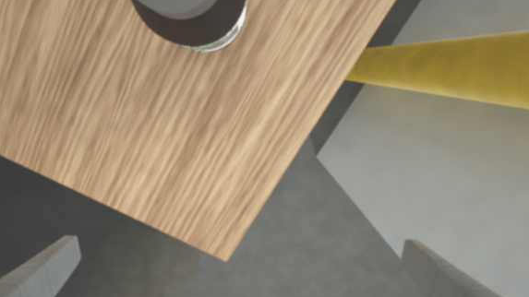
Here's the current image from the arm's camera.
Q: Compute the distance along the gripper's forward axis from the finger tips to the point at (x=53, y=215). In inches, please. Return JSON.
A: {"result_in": 8.9}
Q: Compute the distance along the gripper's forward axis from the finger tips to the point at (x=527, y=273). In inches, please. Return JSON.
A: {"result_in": 8.7}
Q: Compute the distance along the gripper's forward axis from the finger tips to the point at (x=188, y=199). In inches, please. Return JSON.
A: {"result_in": 4.9}
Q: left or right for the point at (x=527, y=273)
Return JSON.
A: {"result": "right"}
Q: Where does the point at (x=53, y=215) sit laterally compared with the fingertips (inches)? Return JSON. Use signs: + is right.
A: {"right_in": -7.9}
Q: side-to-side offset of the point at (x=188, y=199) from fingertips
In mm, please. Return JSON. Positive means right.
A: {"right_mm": -36}
